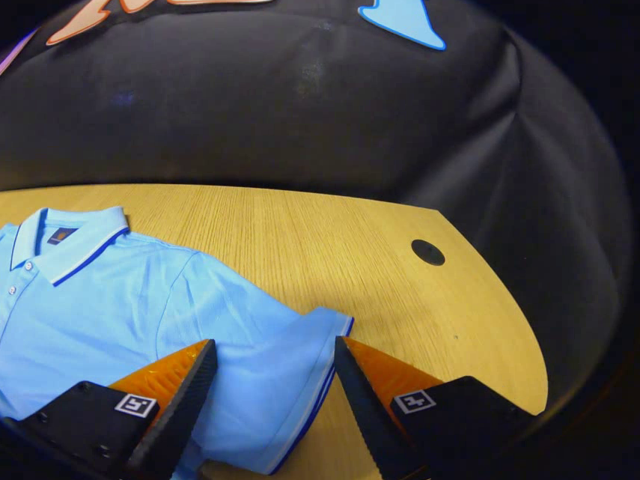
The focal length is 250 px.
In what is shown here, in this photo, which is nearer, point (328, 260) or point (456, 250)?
point (328, 260)

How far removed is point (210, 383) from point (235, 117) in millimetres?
313

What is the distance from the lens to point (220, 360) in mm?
125

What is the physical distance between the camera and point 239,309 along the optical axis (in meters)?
0.16

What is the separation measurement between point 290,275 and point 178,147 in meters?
0.24

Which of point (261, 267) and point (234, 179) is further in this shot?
point (234, 179)

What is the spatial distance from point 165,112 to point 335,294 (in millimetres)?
311

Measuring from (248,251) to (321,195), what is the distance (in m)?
0.18

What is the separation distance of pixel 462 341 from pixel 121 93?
50.8 cm

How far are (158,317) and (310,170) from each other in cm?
30.0

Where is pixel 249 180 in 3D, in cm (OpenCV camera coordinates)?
(-10.1, -9.9, 33.0)

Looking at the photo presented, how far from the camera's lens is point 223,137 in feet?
0.88

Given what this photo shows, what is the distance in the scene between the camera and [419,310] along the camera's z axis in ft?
0.71

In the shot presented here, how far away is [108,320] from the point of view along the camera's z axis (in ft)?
0.36

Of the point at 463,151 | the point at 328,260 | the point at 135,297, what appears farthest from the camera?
the point at 463,151

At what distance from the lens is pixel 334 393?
130mm

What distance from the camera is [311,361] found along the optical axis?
135mm

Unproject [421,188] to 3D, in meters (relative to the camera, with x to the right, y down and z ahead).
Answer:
(0.217, -0.121, 0.464)

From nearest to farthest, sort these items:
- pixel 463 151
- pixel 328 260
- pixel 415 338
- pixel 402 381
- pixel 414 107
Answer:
pixel 402 381 → pixel 415 338 → pixel 328 260 → pixel 414 107 → pixel 463 151

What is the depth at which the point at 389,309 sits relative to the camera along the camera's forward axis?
0.679 ft

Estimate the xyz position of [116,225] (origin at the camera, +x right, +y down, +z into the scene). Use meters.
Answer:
(-0.195, -0.017, 0.170)

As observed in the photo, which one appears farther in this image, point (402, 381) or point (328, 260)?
point (328, 260)

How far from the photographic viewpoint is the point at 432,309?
221 millimetres
